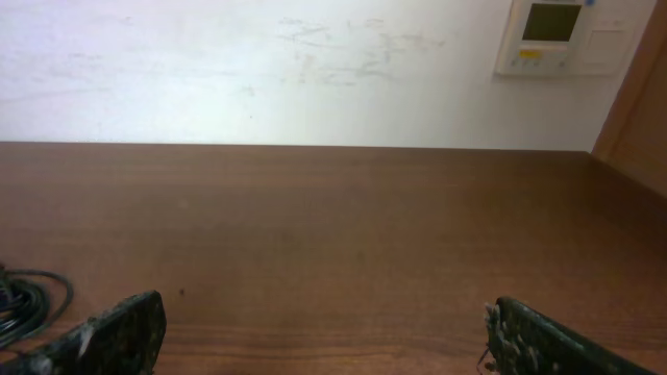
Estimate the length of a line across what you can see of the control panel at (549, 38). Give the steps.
True span ≈ 21.5 cm
Edge pixels: (503, 38), (632, 38)
Span in pixels = 632 − 503 = 129 px
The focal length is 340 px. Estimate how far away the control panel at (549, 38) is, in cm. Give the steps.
Depth = focal length × true span ÷ span in pixels = 340 × 21.5 ÷ 129 = 56.7 cm
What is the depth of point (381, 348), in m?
0.269
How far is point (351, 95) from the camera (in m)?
0.582
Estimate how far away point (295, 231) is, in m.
0.397
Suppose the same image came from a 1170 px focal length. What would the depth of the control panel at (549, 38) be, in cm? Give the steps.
Depth = focal length × true span ÷ span in pixels = 1170 × 21.5 ÷ 129 = 195.0 cm
